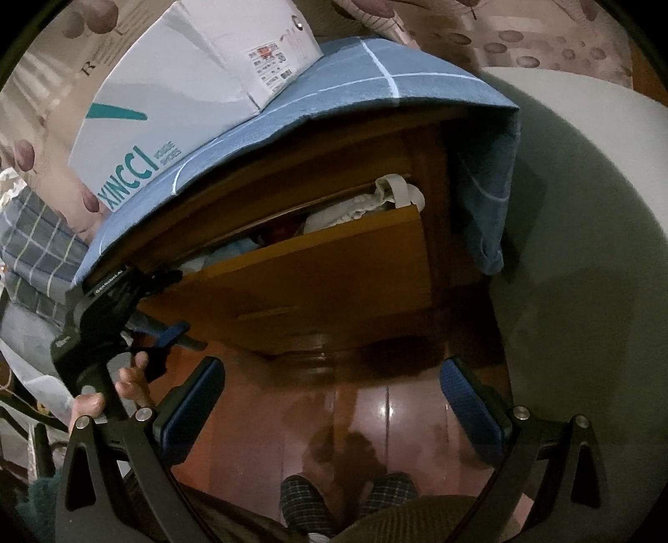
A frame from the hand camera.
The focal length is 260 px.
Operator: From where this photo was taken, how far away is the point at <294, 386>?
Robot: Approximately 559 millimeters
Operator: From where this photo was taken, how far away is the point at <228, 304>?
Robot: Approximately 301 millimeters
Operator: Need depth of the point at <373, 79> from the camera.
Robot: Approximately 91 millimeters
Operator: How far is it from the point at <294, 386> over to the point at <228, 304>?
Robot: Approximately 338 millimeters
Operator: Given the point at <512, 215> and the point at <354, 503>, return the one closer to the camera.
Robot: The point at <512, 215>
